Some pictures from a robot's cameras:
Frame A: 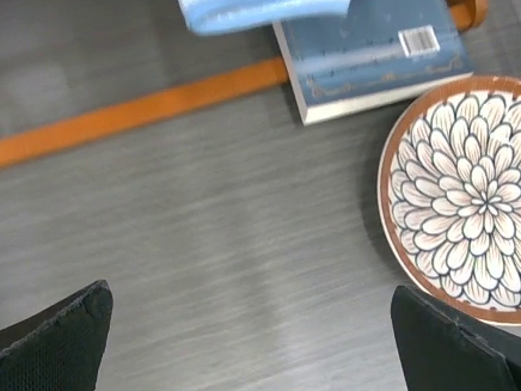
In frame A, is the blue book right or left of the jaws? Right.
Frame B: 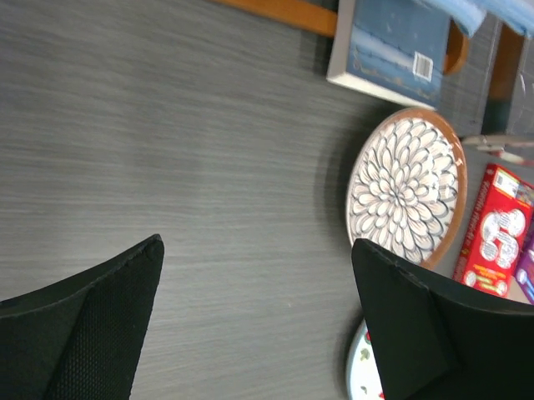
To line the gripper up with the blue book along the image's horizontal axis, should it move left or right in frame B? Right.
